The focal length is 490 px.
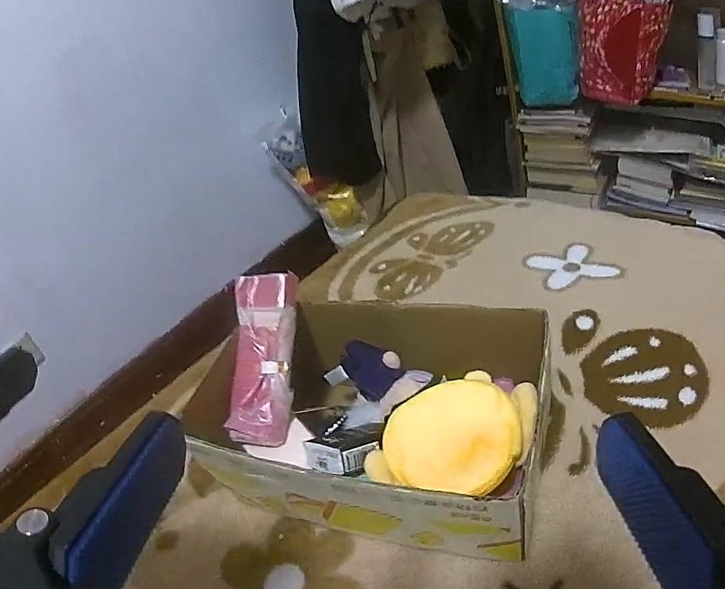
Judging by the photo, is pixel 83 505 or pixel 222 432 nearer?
pixel 83 505

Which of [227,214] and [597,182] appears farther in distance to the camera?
[227,214]

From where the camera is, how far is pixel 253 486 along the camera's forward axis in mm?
337

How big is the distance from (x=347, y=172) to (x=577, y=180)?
1.959 ft

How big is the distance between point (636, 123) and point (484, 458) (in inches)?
43.07

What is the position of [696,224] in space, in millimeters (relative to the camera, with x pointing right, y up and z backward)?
(810, 164, -983)

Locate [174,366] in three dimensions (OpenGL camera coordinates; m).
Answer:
(-0.530, -0.203, -1.300)

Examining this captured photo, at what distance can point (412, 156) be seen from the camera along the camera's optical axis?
1266 mm

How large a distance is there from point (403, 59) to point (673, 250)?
33.89 inches

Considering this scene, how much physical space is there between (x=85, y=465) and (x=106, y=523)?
0.506 metres

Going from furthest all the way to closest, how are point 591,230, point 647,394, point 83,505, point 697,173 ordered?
1. point 697,173
2. point 591,230
3. point 647,394
4. point 83,505

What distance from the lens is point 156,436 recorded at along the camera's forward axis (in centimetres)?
9.4

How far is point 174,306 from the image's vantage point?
129.1 cm

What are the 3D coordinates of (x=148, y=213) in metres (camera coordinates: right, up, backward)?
(-0.551, 0.202, -1.160)

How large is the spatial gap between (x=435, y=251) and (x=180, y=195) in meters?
0.839

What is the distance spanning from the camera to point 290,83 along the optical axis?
1.320m

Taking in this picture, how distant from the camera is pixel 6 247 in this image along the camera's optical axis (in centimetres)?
91.6

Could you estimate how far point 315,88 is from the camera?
112.8 centimetres

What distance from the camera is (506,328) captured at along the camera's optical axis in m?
0.335

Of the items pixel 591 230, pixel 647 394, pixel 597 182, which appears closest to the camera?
pixel 647 394

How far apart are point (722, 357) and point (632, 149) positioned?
0.844 metres

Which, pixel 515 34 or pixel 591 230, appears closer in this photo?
pixel 591 230

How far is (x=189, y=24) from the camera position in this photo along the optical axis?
107.1 centimetres
